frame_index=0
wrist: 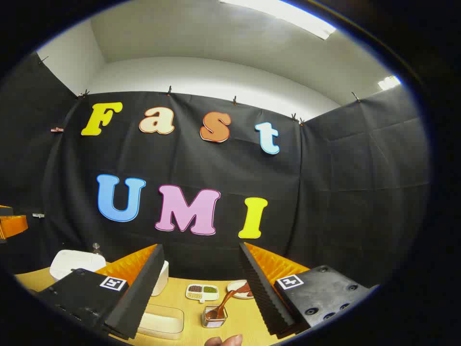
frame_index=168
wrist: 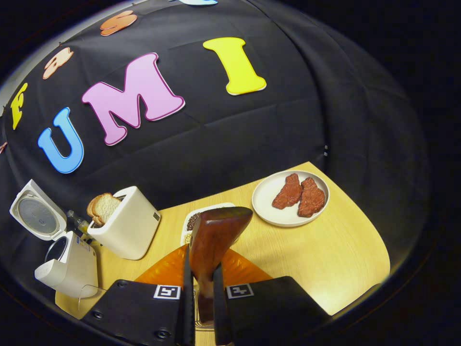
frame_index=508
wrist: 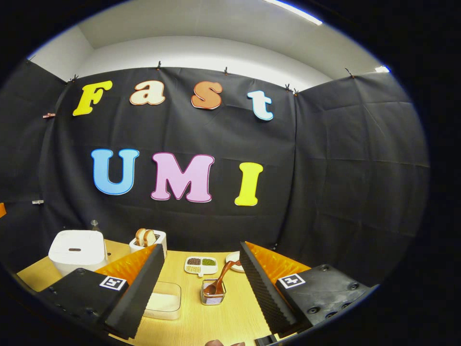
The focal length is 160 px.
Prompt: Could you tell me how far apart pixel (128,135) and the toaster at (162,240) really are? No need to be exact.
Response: Somewhere around 72 cm.

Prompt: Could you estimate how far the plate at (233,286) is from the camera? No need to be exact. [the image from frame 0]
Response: About 62 cm.

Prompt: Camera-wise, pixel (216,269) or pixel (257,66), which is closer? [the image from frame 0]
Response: The closer one is pixel (216,269).

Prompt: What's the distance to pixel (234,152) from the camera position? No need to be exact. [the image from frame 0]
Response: It's roughly 103 cm from the lens.

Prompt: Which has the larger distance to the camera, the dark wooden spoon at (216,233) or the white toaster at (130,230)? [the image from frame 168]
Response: The white toaster is farther.

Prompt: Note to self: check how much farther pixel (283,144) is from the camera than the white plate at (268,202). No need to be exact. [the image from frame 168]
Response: It's 21 cm deeper.

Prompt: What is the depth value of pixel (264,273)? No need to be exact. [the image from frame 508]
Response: About 8 cm.

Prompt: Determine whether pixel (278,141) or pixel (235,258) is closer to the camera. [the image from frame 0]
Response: Pixel (235,258) sits closer.

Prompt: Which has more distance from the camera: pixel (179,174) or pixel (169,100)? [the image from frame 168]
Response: The more distant is pixel (179,174).

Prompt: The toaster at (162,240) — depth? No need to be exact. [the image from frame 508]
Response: Somewhere near 59 cm.

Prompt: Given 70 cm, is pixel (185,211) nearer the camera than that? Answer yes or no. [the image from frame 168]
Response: Yes.

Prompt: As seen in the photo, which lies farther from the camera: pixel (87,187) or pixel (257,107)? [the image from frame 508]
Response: I think pixel (257,107).

